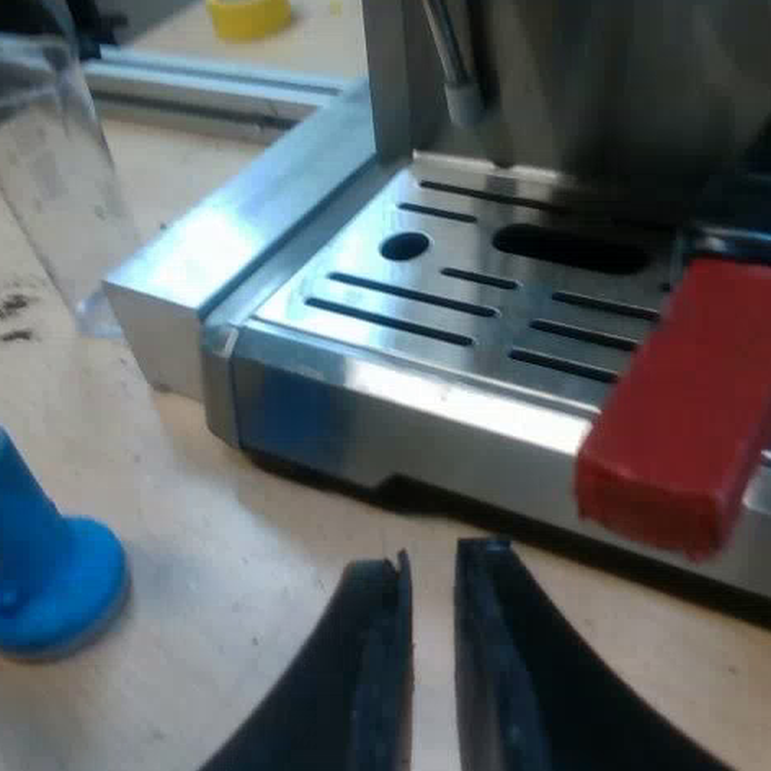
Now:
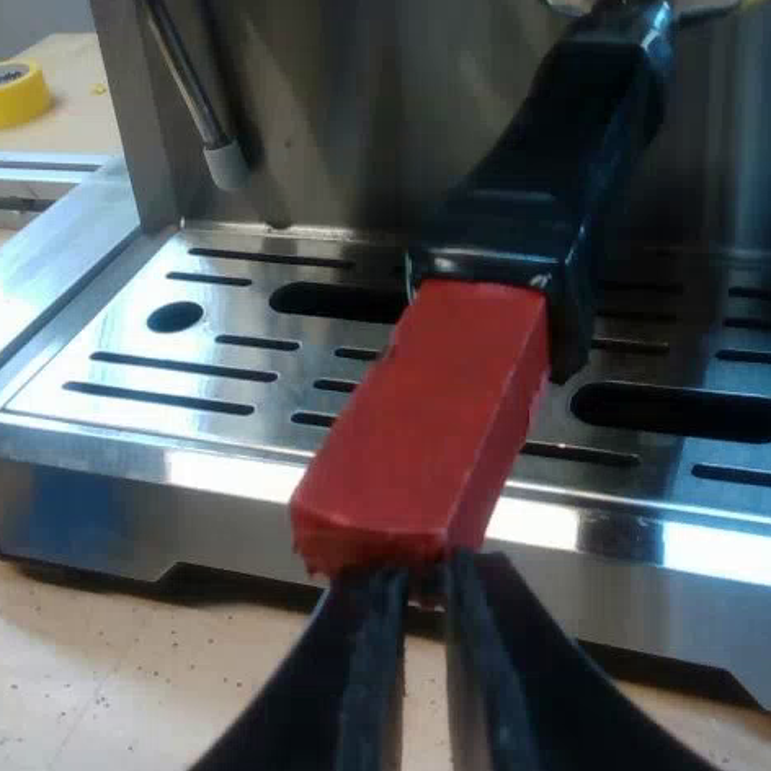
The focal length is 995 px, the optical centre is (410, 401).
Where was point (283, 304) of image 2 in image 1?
[506, 244]
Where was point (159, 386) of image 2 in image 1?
[388, 311]
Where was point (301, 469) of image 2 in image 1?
[515, 403]
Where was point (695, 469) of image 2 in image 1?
out of view
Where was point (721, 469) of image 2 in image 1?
out of view
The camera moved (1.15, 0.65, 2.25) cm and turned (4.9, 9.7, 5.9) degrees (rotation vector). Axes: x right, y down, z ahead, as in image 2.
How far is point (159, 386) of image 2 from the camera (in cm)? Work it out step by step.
Same point in image 1: (388, 311)
Lens distortion: small
With the camera's turn undone = (388, 311) rotated by (-4.9, -9.7, -5.9) degrees = (213, 407)
Shift in x = 213 - 159 = 54 px
Pixels from centre = 213 - 410 = -197 px
Depth = (focal length * move right - pixels from centre * move ahead) / shift = (995 * 1.15 - (-197) * 2.25) / 54 = (1144.25 - (-443.25)) / 54 = 1587.5 / 54 = 29.4 cm
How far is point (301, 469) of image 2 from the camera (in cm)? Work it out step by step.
Same point in image 1: (515, 403)
Lens distortion: small
With the camera's turn undone = (515, 403) rotated by (-4.9, -9.7, -5.9) degrees = (350, 486)
Shift in x = 350 - 301 = 49 px
Pixels from centre = 350 - 410 = -60 px
Depth = (focal length * move right - pixels from centre * move ahead) / shift = (995 * 1.15 - (-60) * 2.25) / 49 = (1144.25 - (-135)) / 49 = 1279.25 / 49 = 26.1 cm
